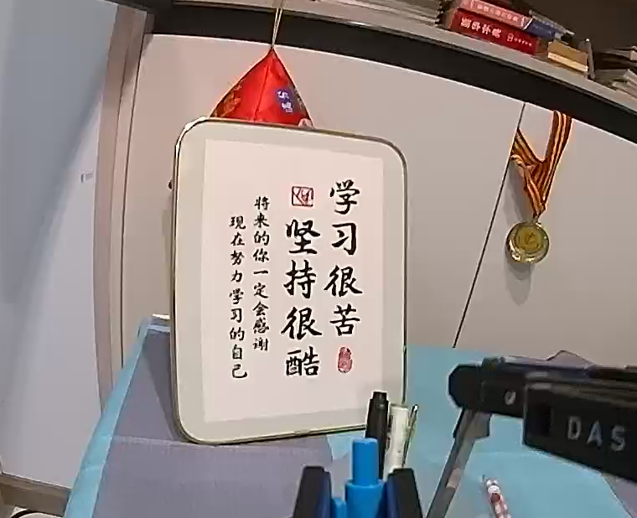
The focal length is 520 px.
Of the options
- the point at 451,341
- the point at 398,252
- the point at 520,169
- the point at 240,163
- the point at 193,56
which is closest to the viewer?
the point at 240,163

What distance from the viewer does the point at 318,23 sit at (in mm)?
644

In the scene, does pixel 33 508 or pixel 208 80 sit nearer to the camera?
pixel 208 80

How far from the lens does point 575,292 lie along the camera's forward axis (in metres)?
0.750

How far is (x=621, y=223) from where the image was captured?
71.3cm

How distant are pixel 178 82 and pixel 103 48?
0.378ft

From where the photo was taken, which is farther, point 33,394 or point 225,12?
point 33,394

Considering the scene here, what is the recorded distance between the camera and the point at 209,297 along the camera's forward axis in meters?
0.365

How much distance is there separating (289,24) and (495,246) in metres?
0.430

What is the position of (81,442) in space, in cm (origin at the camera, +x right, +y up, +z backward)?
(-40.4, -28.8, -75.6)

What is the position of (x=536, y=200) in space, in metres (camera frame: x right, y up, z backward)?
(0.304, 0.091, -0.683)

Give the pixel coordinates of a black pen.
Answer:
(379, 418)

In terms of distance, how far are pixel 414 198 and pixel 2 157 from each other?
0.571 m

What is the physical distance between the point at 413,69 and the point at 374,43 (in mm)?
65

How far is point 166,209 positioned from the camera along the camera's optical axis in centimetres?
69.6

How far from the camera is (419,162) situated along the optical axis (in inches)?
26.90

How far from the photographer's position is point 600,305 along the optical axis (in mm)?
759

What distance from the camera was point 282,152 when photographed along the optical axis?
0.395 metres
